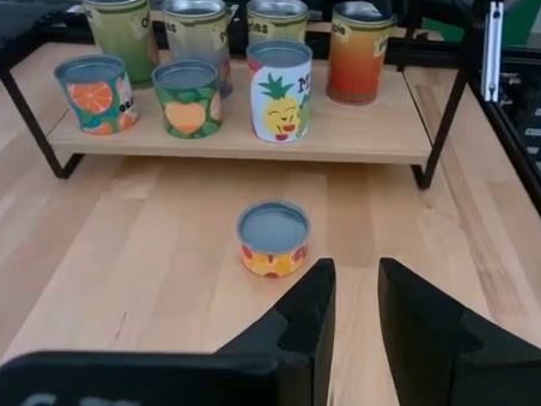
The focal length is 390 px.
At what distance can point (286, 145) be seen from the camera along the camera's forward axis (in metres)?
0.42

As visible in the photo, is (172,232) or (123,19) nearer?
(172,232)

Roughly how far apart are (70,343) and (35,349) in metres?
0.02

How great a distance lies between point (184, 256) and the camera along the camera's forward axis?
371 millimetres

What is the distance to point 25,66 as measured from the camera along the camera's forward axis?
2.137 ft

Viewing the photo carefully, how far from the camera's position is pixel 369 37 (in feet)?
1.35

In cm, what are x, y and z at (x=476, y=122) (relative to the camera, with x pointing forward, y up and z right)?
(53.5, 11.8, 30.3)

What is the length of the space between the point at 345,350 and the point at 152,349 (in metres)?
0.15

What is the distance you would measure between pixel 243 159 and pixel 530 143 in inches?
24.19

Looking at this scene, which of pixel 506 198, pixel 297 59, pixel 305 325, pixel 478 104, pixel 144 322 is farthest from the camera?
pixel 478 104

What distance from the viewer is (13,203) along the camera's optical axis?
1.402ft

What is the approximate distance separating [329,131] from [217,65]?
148 millimetres

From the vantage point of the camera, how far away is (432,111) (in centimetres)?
55.4

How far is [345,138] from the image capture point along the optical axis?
1.398ft

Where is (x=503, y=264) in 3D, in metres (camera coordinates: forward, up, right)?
(0.354, -0.060, 0.229)

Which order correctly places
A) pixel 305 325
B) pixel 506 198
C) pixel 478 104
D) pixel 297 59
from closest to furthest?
pixel 305 325 < pixel 297 59 < pixel 506 198 < pixel 478 104

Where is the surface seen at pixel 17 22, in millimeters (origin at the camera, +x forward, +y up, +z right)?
(725, 313, -434)

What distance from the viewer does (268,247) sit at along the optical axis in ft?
1.12

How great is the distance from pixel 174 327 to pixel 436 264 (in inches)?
9.52

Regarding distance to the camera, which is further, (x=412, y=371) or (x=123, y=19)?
(x=123, y=19)

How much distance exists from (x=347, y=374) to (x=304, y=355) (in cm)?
25.8

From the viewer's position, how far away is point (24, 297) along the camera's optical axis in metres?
0.34
